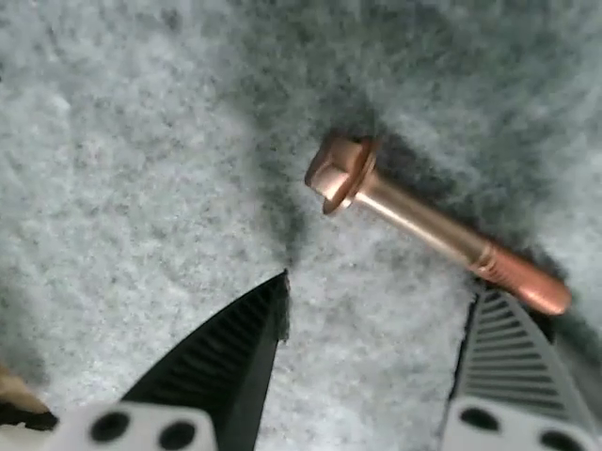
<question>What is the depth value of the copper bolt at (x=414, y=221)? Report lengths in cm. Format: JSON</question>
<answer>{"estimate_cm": 11.3}</answer>
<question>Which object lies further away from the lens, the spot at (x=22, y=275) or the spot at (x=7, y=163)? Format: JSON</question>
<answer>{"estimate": "spot at (x=22, y=275)"}</answer>
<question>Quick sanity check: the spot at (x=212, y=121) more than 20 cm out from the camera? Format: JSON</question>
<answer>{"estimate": false}</answer>
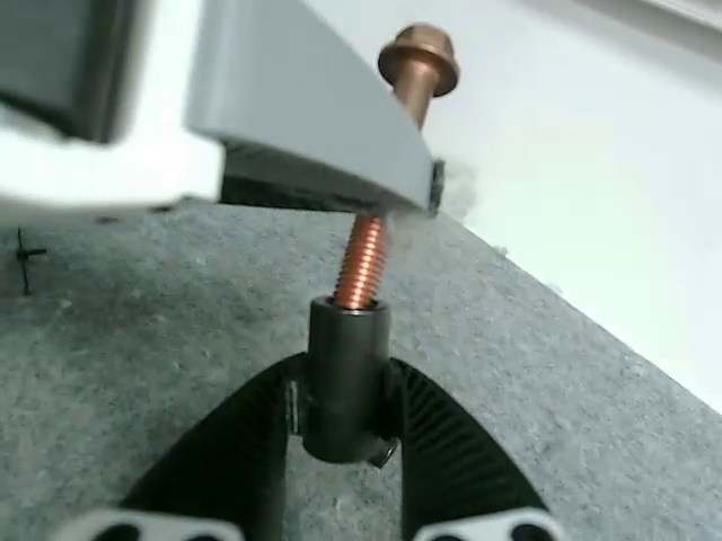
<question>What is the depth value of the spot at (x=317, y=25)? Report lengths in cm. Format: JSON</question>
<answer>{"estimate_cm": 6.8}</answer>
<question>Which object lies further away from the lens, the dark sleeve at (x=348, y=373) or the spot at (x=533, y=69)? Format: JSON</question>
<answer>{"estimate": "spot at (x=533, y=69)"}</answer>
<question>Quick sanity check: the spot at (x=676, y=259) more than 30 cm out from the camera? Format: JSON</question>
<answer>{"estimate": true}</answer>
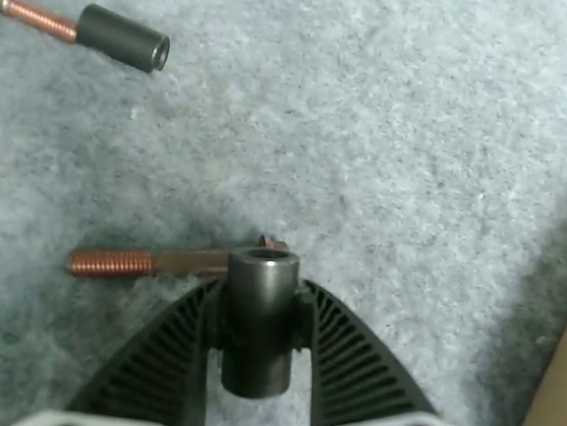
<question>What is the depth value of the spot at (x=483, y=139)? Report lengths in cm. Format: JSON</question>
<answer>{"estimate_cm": 23.0}</answer>
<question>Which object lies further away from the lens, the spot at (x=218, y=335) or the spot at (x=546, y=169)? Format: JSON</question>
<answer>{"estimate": "spot at (x=546, y=169)"}</answer>
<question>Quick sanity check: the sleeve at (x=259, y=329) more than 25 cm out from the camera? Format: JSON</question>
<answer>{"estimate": false}</answer>
